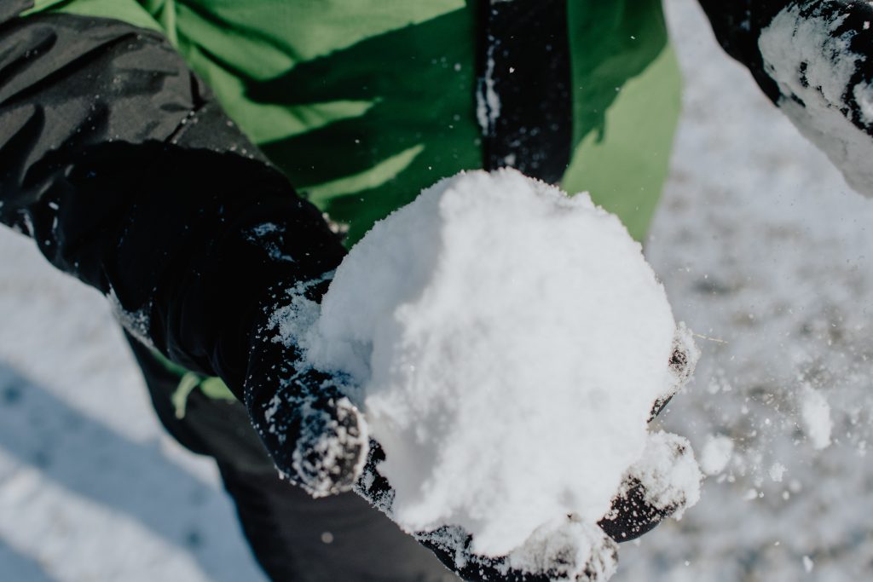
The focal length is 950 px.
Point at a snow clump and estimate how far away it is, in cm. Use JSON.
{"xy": [508, 362], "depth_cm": 42.3}
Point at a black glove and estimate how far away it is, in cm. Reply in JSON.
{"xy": [302, 400], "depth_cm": 42.4}
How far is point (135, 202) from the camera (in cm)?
50.8
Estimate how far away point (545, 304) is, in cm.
42.9
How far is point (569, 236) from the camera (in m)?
0.440
